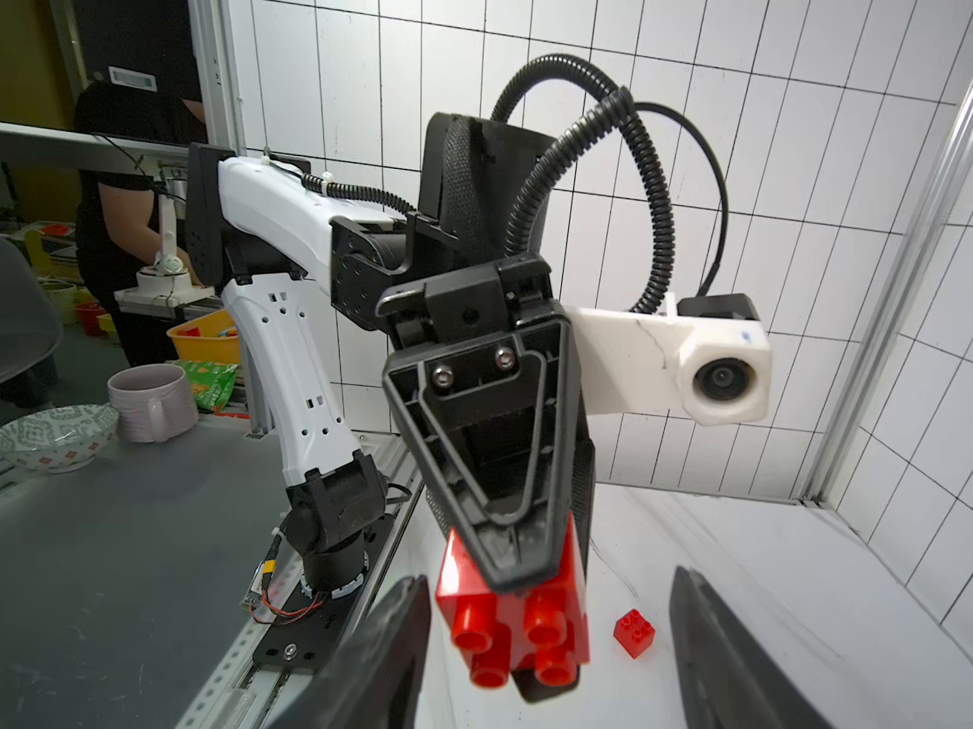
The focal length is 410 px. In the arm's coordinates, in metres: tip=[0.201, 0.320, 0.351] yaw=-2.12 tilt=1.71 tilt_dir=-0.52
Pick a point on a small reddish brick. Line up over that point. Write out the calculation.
Small reddish brick: at (634, 633)
Going straight down, the gripper lands at: (549, 597)
Gap right in the picture ≈ 0.148 m
Gap up in the picture ≈ 0.270 m (as if seen from straight overhead; perspective puts the point's pixel below the landing spot)
Picture right, in the arm's axes = (cos(yaw), sin(yaw)) = (cos(-2.12), sin(-2.12)) = (-0.522, -0.853)
Picture up, in the arm's axes = (-sin(yaw), cos(yaw)) = (0.853, -0.522)
Move = gap right × picture right + gap up × picture up = 0.148 × (-0.522, -0.853) + 0.270 × (0.853, -0.522) = (0.153, -0.267) m
Goal = tip + move = (0.201, 0.320) + (0.153, -0.267) = (0.354, 0.053) m
Distance to move = √(0.153² + (-0.267)²) = 0.308 m
Lined up before moving (within 0.02 m)? 0.308 ≥ 0.02, so no
